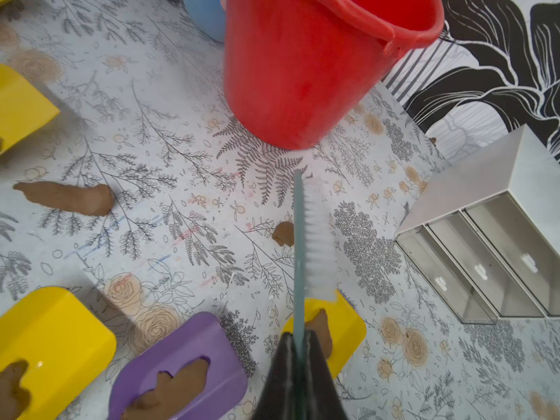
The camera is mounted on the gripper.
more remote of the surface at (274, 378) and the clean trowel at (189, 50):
no clean trowel in view
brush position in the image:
(313, 236)
